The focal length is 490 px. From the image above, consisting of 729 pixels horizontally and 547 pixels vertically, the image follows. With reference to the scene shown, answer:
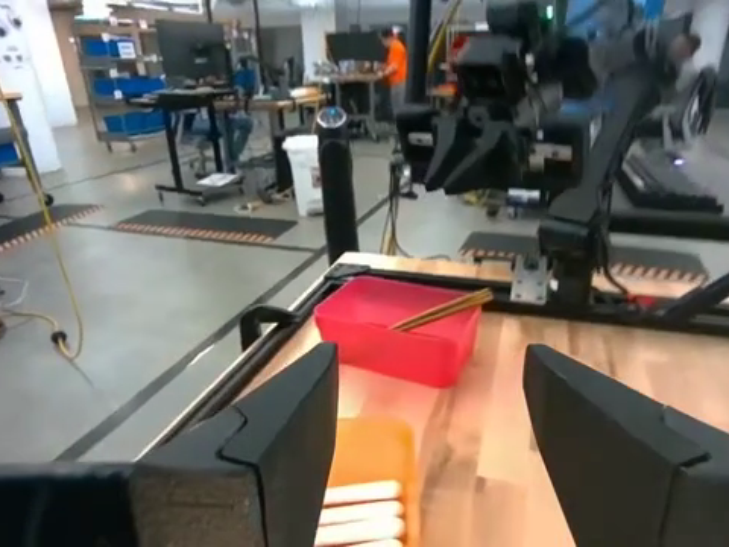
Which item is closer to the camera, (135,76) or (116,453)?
(116,453)

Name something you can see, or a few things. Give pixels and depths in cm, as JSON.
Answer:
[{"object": "red bin", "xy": [389, 335], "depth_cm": 56.2}]

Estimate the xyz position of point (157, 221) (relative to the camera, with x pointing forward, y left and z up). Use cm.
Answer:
(405.2, 166.7, 42.2)

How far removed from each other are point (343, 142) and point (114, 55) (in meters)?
4.84

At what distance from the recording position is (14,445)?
177.5cm

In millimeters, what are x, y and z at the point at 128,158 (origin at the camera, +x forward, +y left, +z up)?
(5848, 2737, 1332)

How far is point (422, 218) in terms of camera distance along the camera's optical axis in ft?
12.43

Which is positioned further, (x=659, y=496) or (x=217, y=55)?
(x=217, y=55)

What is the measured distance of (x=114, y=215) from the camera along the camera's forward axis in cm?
421.2

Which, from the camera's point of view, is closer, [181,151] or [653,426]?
[653,426]

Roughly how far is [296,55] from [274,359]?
5.34 metres

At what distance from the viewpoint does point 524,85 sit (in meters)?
0.42

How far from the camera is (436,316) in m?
0.60

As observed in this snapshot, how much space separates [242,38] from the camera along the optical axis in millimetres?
5205

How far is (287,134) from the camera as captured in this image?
4717 mm

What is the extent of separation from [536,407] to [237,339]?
2.40m

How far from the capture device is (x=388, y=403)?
0.54 m

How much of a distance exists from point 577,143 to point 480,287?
1.284 ft
